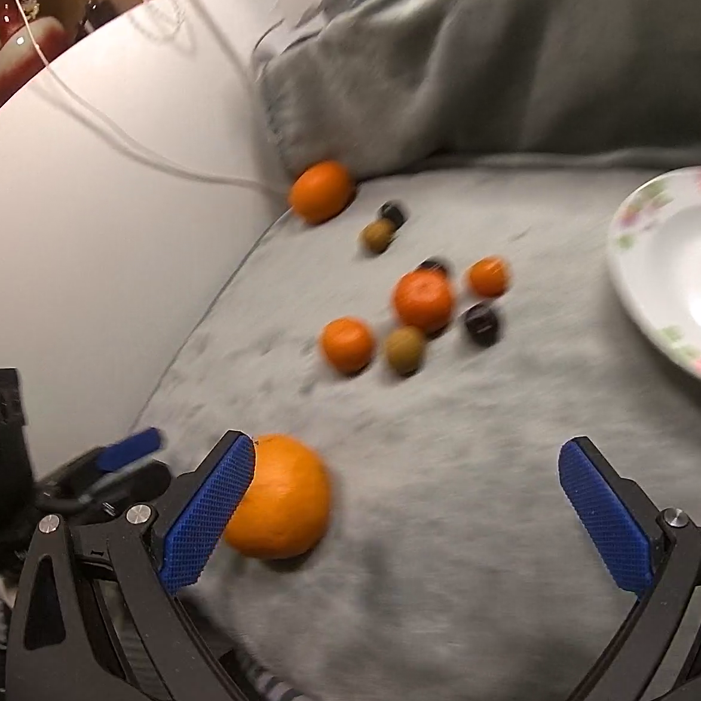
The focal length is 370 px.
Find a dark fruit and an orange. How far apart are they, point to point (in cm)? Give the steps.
Dark fruit: pixel (483, 325), depth ~ 20.7 cm
Orange: pixel (280, 517), depth ~ 14.9 cm
Offset across the image ~ 13.6 cm
Depth offset = 20.7 - 14.9 = 5.8 cm
Total distance = sqrt(offset across the image**2 + depth offset**2) = sqrt(13.6**2 + 5.8**2) = 14.8 cm
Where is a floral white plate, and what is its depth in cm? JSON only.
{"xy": [682, 242], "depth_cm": 18.2}
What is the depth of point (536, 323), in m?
0.207
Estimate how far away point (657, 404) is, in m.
0.146
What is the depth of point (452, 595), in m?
0.133
